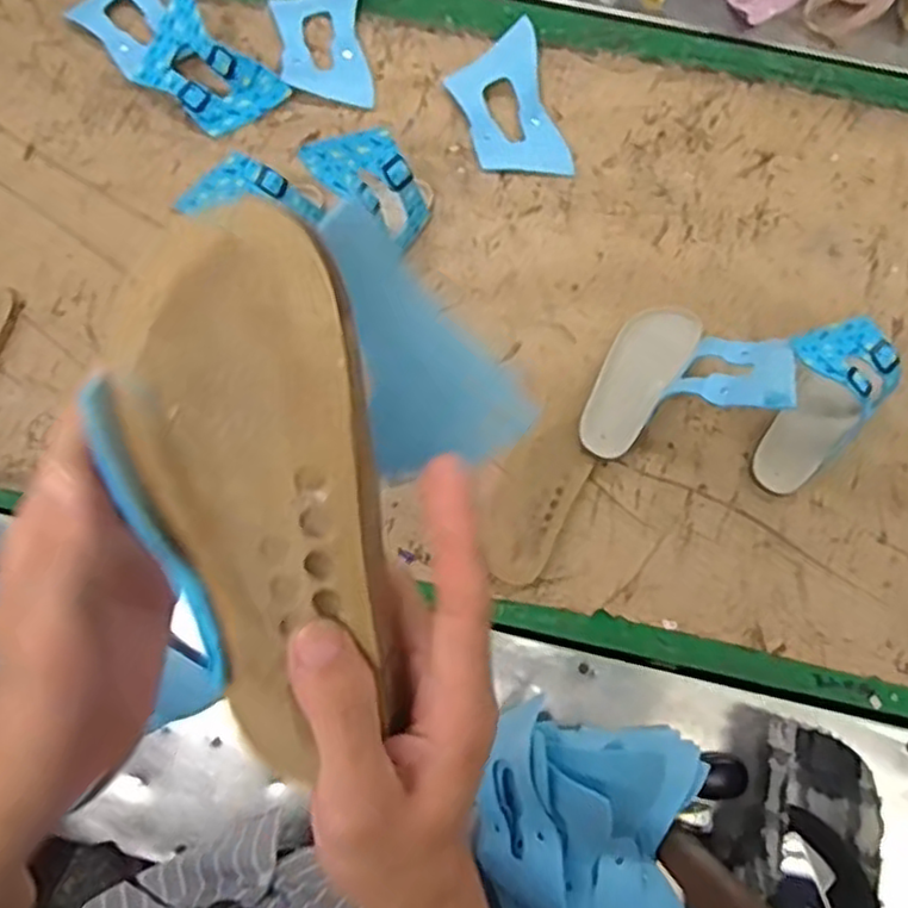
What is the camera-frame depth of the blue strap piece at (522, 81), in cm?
95.7
